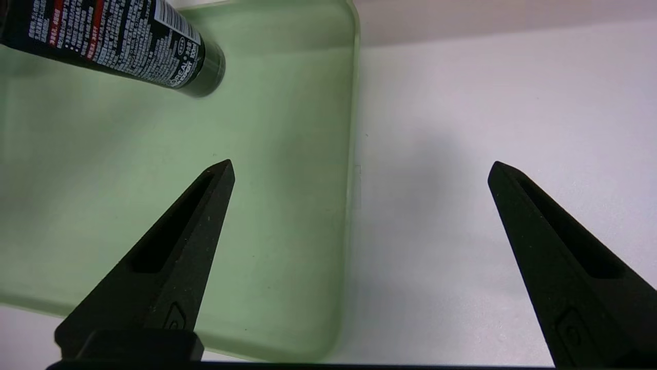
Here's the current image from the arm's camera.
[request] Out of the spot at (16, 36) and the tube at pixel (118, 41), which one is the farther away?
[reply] The tube at pixel (118, 41)
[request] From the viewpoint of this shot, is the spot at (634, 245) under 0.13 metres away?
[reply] No
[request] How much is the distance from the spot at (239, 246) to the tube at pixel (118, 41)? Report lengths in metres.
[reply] ~0.15 metres
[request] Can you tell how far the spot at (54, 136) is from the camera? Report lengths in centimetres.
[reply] ~33 centimetres
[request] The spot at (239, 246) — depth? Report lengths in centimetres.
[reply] ~26 centimetres
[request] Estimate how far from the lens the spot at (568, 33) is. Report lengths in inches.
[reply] ~8 inches
